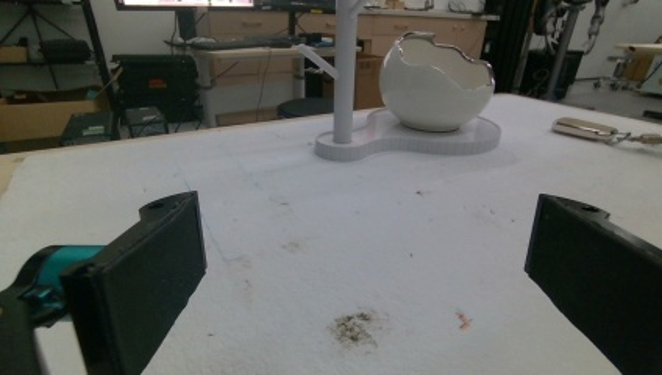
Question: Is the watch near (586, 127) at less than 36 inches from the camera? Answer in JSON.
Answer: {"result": true}

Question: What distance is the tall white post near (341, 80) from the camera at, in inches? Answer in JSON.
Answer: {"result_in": 13.1}

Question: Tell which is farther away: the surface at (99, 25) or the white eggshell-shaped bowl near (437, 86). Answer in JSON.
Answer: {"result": "surface at (99, 25)"}

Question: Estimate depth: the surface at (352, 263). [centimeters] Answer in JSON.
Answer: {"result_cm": 20.7}

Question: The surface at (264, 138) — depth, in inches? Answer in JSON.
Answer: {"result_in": 16.1}

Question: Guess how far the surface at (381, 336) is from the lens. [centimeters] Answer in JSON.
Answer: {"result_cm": 16.0}

